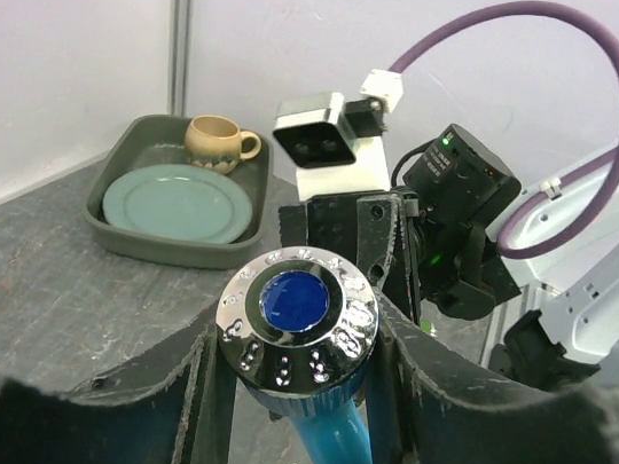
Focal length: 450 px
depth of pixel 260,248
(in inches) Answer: The depth is 27.6 in.
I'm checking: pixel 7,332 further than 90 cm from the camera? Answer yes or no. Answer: no
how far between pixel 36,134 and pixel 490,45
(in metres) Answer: It comes to 0.698 m.
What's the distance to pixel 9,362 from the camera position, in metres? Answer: Maybe 0.469 m.
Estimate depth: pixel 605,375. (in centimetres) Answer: 65.5 cm.
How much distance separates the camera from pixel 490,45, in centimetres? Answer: It's about 65.6 cm away.
